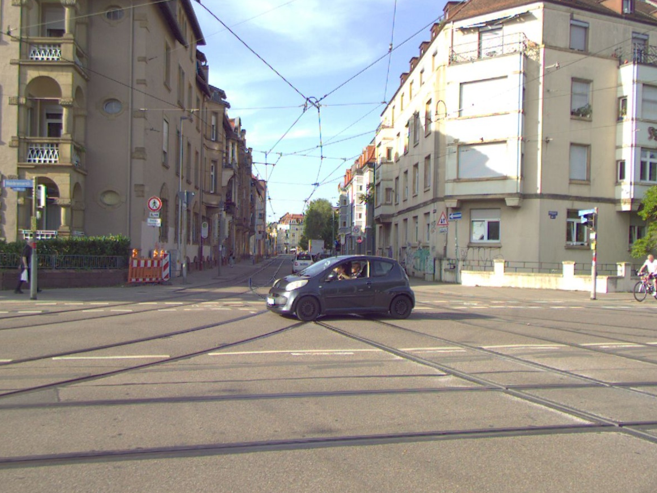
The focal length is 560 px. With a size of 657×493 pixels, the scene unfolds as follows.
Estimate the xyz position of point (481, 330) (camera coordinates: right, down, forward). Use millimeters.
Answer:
(2837, 1522, 11004)

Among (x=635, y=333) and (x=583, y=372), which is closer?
(x=583, y=372)

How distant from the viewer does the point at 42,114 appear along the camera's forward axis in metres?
23.3

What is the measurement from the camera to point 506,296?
65.7 feet

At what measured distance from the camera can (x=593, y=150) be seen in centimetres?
3245

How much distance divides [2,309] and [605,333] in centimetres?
1226

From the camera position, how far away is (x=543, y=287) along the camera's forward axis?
25.2m

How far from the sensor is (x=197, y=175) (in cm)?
3940

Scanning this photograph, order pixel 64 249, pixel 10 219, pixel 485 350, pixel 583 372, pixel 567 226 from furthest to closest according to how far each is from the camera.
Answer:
1. pixel 567 226
2. pixel 10 219
3. pixel 64 249
4. pixel 485 350
5. pixel 583 372

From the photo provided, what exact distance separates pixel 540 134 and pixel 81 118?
75.4ft

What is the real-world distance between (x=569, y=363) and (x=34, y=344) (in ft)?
24.6

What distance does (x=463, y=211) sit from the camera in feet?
107

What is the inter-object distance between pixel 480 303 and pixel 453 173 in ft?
52.9

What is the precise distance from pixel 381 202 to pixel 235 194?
1598cm

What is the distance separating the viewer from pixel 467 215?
32.6 m

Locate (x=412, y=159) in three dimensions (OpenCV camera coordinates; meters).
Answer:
(5.53, -5.65, 38.93)

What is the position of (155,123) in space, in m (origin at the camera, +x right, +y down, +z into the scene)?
(-8.46, -5.75, 26.34)

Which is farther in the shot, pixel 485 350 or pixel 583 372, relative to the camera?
pixel 485 350

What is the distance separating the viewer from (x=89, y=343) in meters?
7.76

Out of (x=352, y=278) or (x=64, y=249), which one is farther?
(x=64, y=249)

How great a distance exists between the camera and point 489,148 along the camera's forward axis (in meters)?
31.1

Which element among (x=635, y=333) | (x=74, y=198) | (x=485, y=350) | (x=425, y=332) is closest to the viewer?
(x=485, y=350)

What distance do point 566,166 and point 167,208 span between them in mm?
21545
